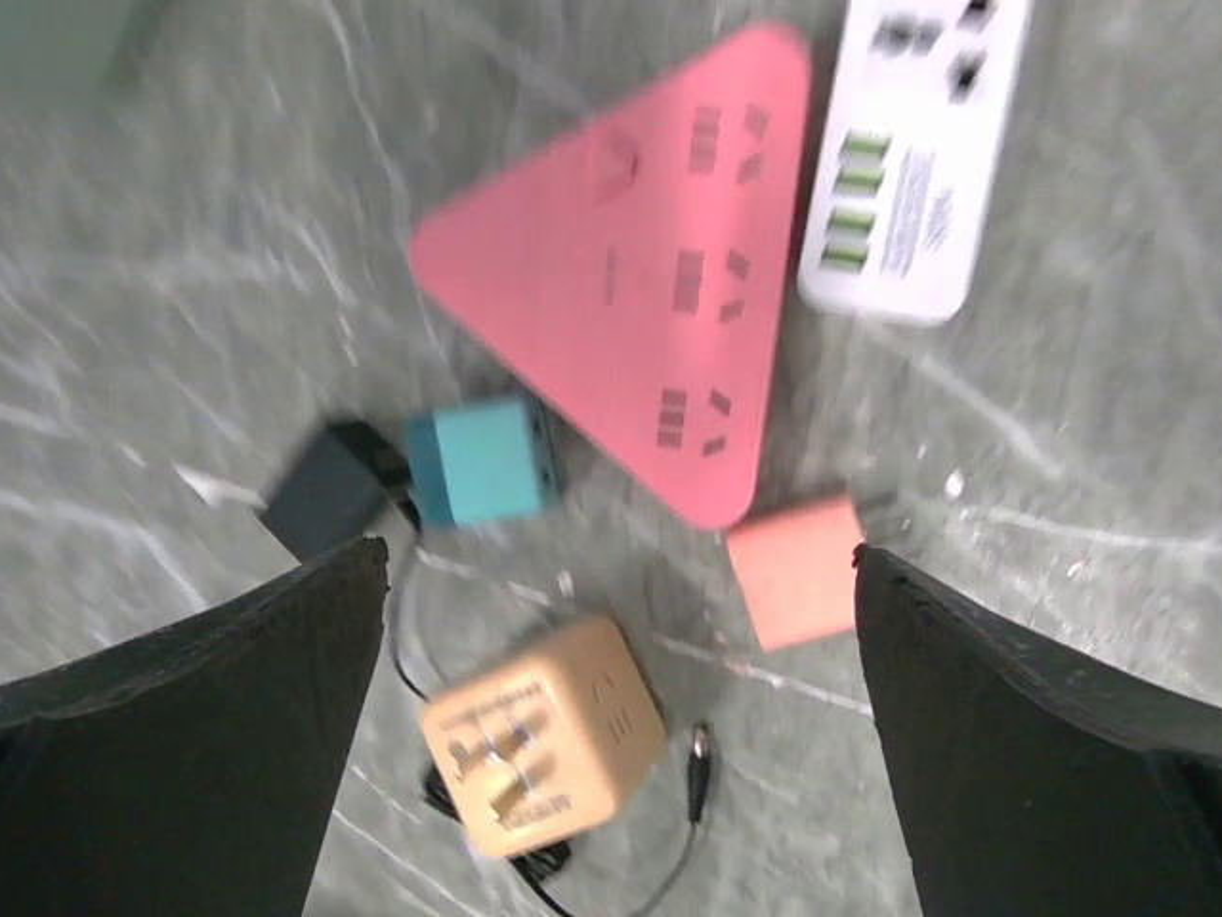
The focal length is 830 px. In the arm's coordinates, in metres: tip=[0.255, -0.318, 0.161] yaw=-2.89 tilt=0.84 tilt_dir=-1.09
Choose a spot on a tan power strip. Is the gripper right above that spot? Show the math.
Tan power strip: at (543, 734)
Spot straight below the gripper: (720, 493)
Offset right in the image ≈ -0.050 m
Offset up in the image ≈ -0.074 m
Image right, in the arm's axes = (cos(yaw), sin(yaw)) = (cos(-2.89), sin(-2.89)) = (-0.969, -0.249)
Image up, in the arm's axes = (-sin(yaw), cos(yaw)) = (0.249, -0.969)
Move = offset right × image right + offset up × image up = -0.050 × (-0.969, -0.249) + (-0.074) × (0.249, -0.969) = (0.030, 0.084) m
Goal = tip + move = (0.255, -0.318) + (0.030, 0.084) = (0.285, -0.234) m
Length of the move = √(0.030² + 0.084²) = 0.089 m
Lined up (within 0.02 m)? 0.089 ≥ 0.02, so no
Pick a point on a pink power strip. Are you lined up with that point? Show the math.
Pink power strip: at (604, 262)
Spot straight below the gripper: (720, 493)
Offset right in the image ≈ -0.034 m
Offset up in the image ≈ 0.071 m
Image right, in the arm's axes = (cos(yaw), sin(yaw)) = (cos(-2.89), sin(-2.89)) = (-0.969, -0.249)
Image up, in the arm's axes = (-sin(yaw), cos(yaw)) = (0.249, -0.969)
Move = offset right × image right + offset up × image up = -0.034 × (-0.969, -0.249) + 0.071 × (0.249, -0.969) = (0.051, -0.060) m
Goal = tip + move = (0.255, -0.318) + (0.051, -0.060) = (0.306, -0.378) m
Length of the move = √(0.051² + (-0.060)²) = 0.079 m
Lined up (within 0.02 m)? 0.079 ≥ 0.02, so no
